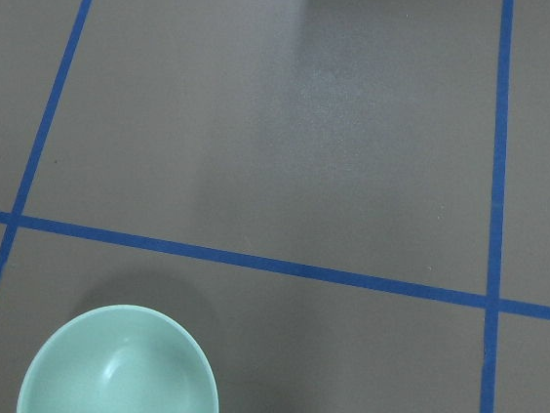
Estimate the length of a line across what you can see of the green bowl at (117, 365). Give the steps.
Real span: about 12.2 cm
Opposite edges: (33, 358), (207, 358)
Span in the image = 207 - 33 = 174 px
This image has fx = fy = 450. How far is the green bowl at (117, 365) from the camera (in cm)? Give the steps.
Distance from the camera = focal length * real span / span in the image = 450 * 12.2 / 174 = 31.6 cm
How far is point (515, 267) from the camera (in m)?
0.36
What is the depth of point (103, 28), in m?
0.43
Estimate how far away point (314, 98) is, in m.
0.40
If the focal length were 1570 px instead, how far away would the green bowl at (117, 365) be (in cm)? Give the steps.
Distance from the camera = focal length * real span / span in the image = 1570 * 12.2 / 174 = 110.1 cm
